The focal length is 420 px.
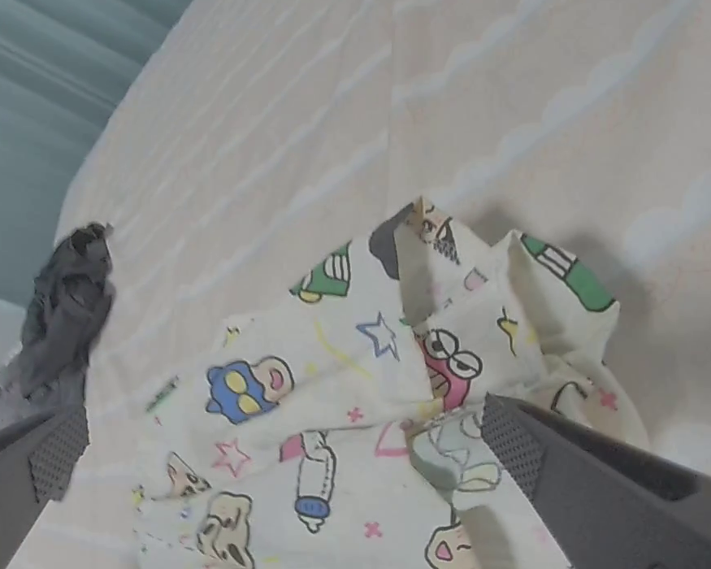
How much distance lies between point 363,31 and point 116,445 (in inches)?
19.68

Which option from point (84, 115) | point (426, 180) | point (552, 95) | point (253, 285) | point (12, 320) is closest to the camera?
point (552, 95)

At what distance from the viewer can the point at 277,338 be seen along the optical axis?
22.2cm

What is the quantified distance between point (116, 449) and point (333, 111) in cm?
42.4

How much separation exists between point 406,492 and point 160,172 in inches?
24.20

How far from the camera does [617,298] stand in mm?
163

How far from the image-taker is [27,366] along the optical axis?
53.0 cm

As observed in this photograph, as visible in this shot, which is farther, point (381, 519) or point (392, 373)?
point (392, 373)

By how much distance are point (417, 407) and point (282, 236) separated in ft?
0.59

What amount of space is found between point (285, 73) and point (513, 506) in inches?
16.27

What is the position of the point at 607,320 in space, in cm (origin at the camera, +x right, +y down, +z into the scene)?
(8.7, 1.5, 14.0)

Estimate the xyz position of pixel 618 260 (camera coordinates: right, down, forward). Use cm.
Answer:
(10.9, -0.6, 16.5)

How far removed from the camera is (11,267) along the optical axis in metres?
1.89

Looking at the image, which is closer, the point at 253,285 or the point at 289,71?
the point at 253,285

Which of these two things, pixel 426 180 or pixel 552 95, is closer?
pixel 552 95

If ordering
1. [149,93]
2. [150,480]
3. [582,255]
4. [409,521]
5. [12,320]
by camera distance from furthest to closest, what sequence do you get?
[12,320] > [149,93] > [150,480] > [582,255] > [409,521]

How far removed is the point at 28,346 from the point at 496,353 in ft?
2.26

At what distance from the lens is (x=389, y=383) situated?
196 millimetres

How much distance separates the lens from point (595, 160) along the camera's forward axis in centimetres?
17.8

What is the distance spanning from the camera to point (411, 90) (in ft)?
0.86

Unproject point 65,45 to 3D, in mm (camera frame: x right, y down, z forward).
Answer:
(-1055, -853, 1143)

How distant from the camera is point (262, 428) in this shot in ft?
0.76

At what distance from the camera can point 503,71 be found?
21.9 cm
